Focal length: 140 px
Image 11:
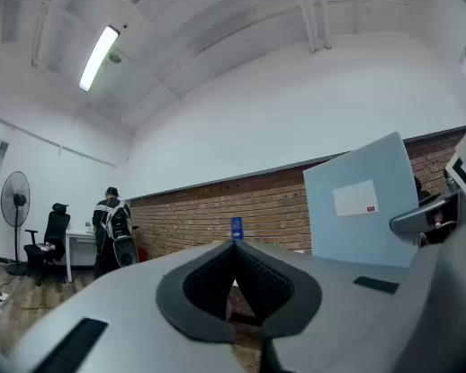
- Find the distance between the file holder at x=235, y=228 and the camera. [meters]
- 1.072 m
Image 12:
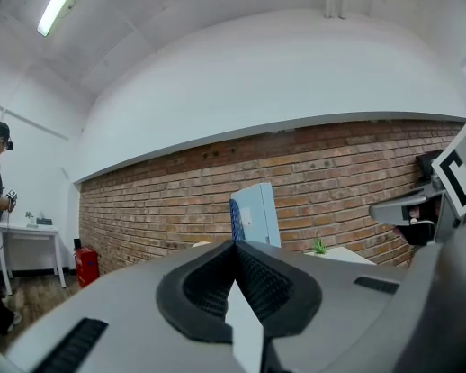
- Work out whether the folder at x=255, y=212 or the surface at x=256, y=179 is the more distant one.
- the surface at x=256, y=179
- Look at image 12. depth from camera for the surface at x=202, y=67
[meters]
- 0.844 m
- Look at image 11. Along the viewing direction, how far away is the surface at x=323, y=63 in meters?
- 0.932 m
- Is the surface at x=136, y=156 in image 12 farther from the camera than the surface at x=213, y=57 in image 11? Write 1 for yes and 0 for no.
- 0
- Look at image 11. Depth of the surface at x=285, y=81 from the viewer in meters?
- 1.128 m
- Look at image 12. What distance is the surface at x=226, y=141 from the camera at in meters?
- 0.844 m
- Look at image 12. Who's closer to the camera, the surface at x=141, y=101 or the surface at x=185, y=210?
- the surface at x=185, y=210
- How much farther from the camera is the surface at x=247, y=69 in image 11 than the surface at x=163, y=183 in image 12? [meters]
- 0.464 m
